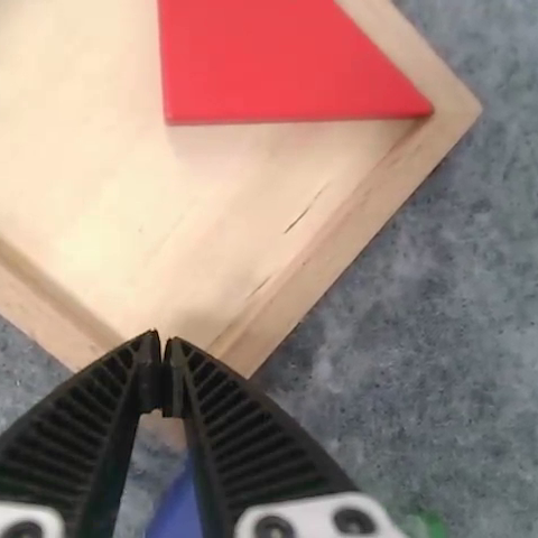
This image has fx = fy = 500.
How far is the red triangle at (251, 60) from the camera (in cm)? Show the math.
Physical size ≈ 5.6 cm
Edges: (162, 63), (386, 57)
Size in pixels = √((386 − 162)² + (63 − 57)²) = 224 px
Distance from the camera = focal length × physical size / size in pixels = 500 × 5.6 / 224 = 12.5 cm
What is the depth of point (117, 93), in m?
0.129
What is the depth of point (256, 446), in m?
0.089
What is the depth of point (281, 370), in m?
0.143
